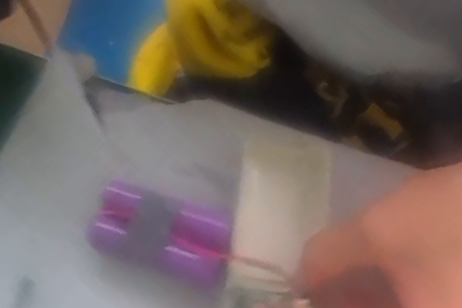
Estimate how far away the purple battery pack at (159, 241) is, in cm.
26.0
